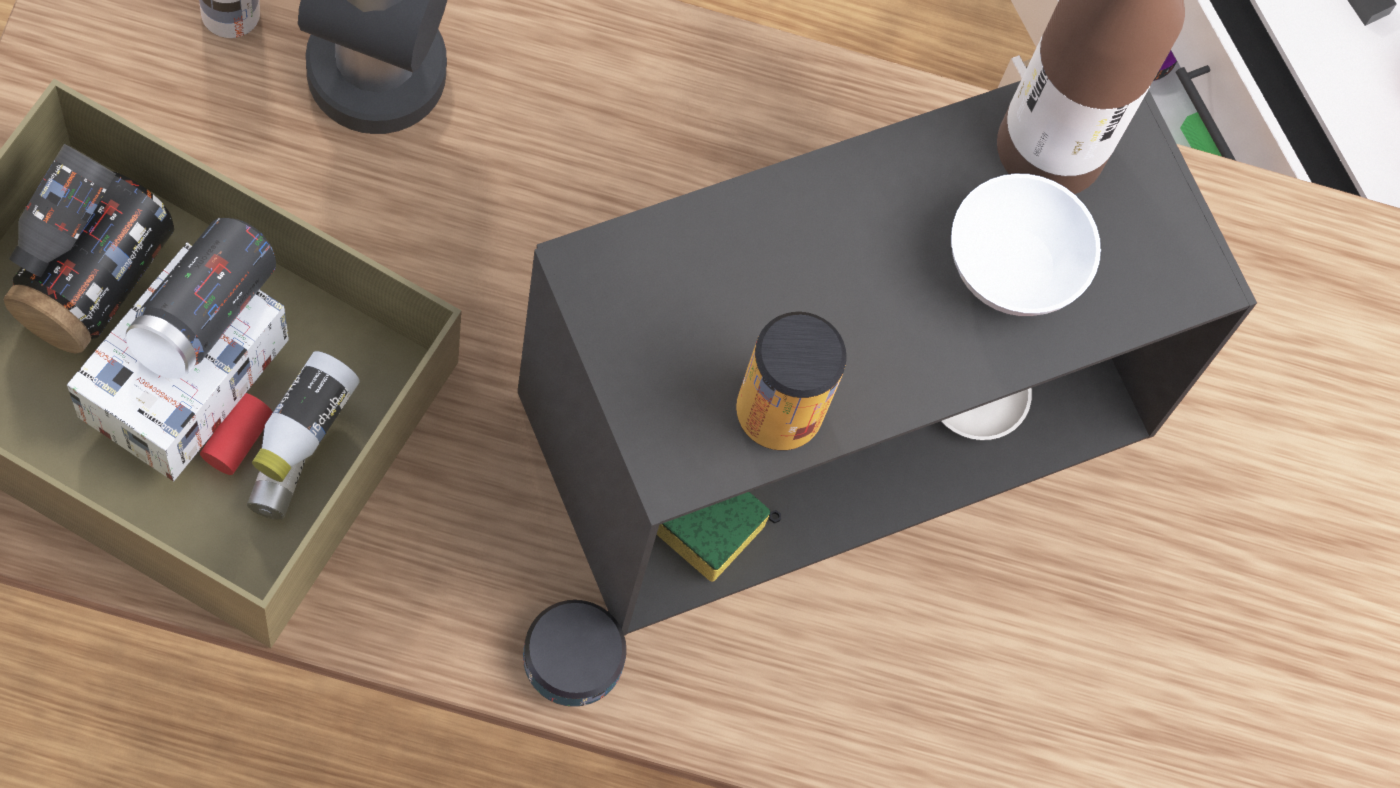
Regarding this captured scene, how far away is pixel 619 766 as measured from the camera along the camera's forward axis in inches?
125.69

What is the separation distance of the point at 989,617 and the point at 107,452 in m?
0.765

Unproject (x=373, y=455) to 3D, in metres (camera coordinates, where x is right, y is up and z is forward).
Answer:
(-0.268, -0.051, 2.249)

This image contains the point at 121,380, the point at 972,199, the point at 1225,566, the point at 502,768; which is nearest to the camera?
the point at 972,199

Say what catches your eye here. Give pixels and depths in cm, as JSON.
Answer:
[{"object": "can", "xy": [790, 380], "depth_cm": 194.2}]

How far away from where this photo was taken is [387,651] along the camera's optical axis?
90.04 inches

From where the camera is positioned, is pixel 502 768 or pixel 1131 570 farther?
pixel 502 768

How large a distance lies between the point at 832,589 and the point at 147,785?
1115 millimetres

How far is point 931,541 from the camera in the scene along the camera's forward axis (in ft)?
7.780

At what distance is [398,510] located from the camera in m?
2.331

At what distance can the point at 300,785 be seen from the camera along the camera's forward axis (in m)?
3.146

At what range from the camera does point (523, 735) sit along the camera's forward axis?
3.193 m

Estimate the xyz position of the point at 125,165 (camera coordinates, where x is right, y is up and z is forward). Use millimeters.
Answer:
(-500, 199, 2383)

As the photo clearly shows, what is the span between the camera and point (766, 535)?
2.351 m

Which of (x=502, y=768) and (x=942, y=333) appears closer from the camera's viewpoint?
(x=942, y=333)

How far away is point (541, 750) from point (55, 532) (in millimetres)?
1010

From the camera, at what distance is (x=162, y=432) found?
7.298 ft

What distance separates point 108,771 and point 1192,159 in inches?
56.49
